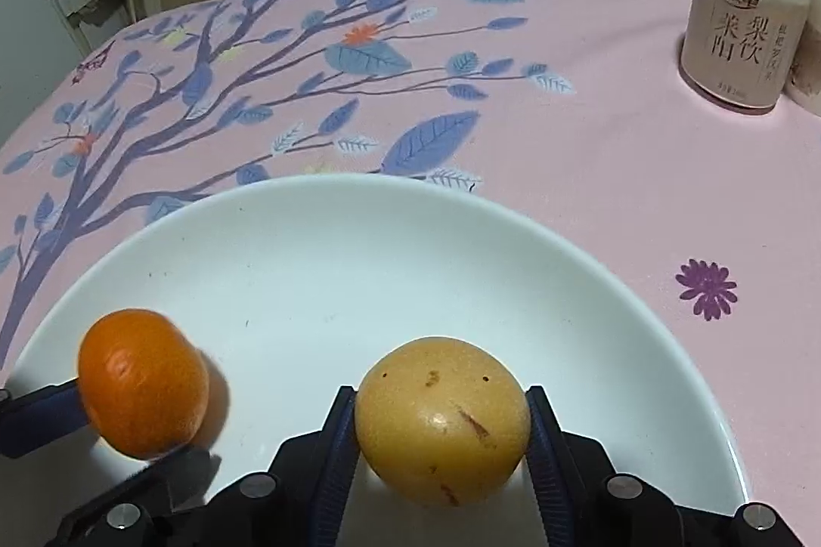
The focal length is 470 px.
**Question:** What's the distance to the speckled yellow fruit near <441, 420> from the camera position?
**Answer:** Approx. 0.096 metres.

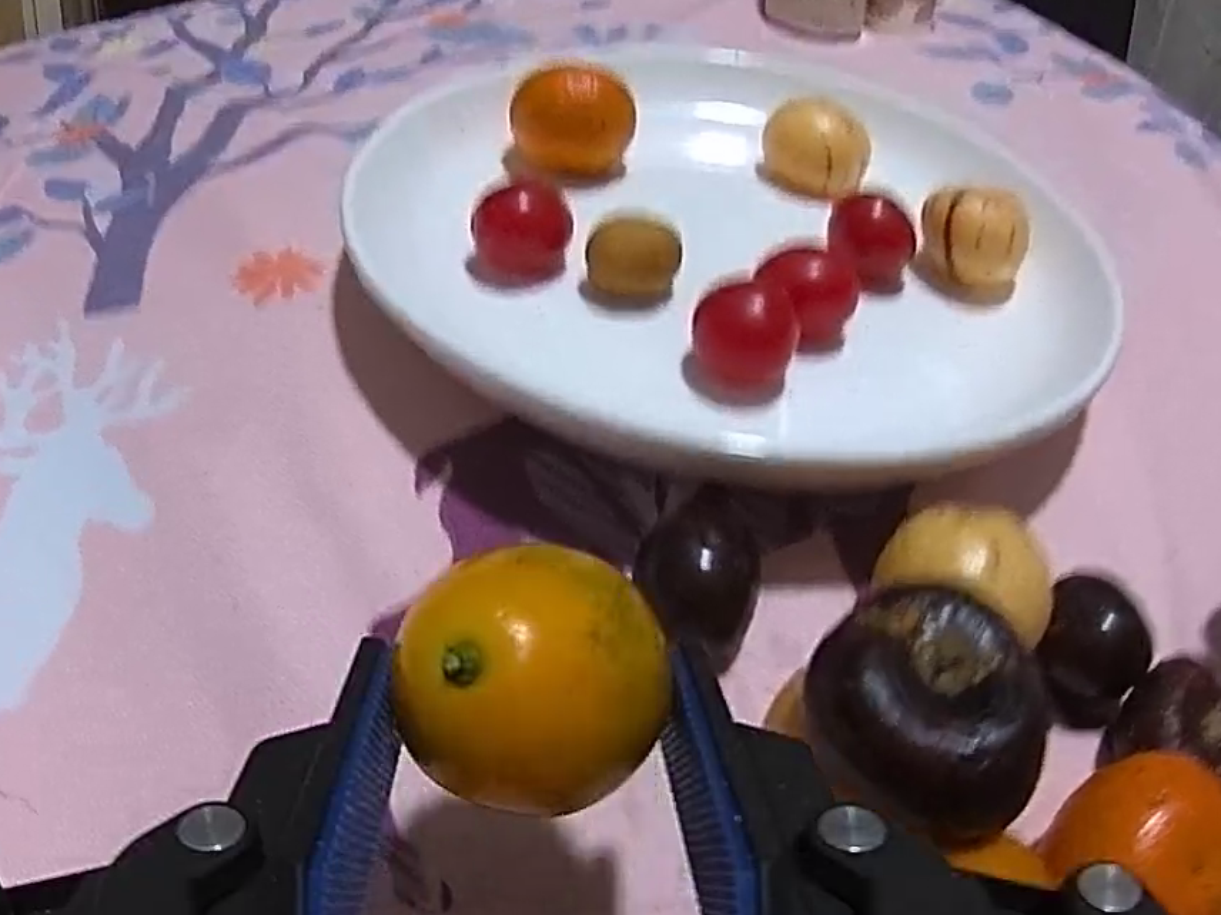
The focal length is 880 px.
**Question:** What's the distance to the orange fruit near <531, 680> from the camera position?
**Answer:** Approx. 0.100 metres.

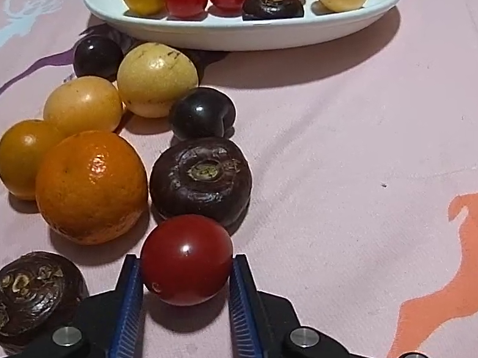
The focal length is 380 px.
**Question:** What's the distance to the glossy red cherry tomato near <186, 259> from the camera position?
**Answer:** Approx. 0.110 metres.

